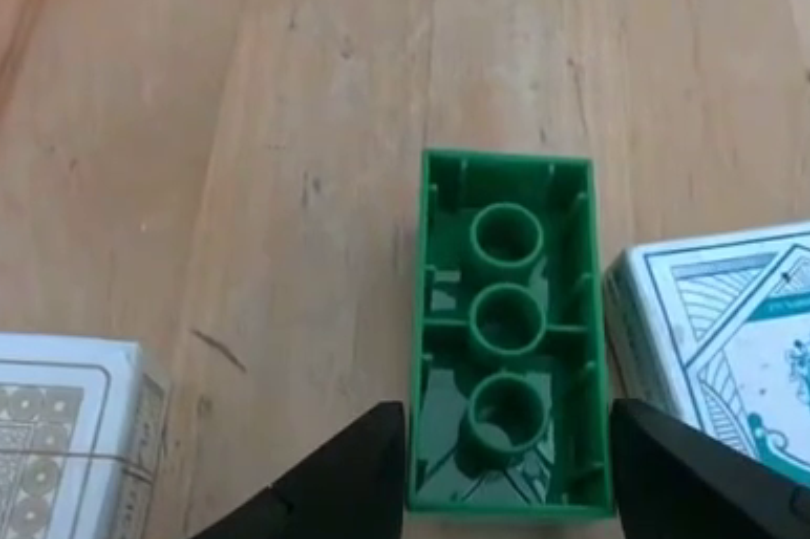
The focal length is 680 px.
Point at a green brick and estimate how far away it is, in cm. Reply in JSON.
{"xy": [508, 445], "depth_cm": 11.2}
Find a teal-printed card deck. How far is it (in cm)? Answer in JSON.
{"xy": [806, 336], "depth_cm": 11.8}
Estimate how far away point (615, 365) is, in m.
0.132
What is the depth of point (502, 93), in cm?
15.9
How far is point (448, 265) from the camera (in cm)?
12.7
